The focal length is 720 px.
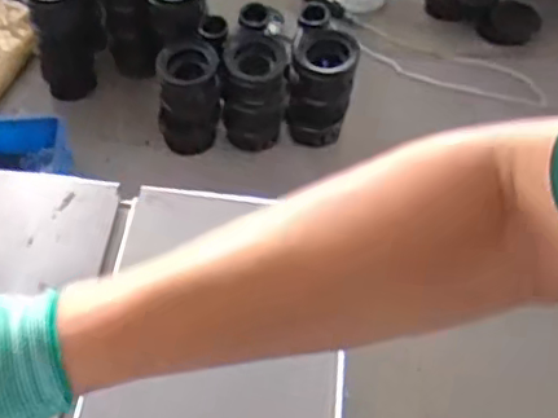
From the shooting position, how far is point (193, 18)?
1.719 m

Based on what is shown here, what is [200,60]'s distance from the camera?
1.663 metres

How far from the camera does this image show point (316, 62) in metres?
1.656

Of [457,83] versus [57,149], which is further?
[457,83]

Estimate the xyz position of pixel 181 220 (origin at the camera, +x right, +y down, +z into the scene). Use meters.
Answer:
(-0.120, 0.014, 0.874)

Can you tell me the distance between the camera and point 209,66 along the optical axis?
5.451 ft

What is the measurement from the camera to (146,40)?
1.719 m

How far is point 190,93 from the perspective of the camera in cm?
167.9

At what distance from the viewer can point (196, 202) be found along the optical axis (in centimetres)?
86.6

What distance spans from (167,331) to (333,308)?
0.085 metres

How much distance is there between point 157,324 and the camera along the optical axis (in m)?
0.330

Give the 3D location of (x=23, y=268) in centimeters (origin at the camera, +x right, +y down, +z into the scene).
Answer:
(-30.4, 7.1, 82.8)

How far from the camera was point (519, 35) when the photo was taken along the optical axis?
1.999m

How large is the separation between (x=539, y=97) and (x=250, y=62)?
819 millimetres

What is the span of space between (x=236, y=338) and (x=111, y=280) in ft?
0.227

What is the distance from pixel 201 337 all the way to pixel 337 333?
0.250ft

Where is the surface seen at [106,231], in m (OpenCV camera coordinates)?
(-0.207, 0.026, 0.846)

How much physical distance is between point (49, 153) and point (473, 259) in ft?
4.928

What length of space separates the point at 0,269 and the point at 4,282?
0.76 inches
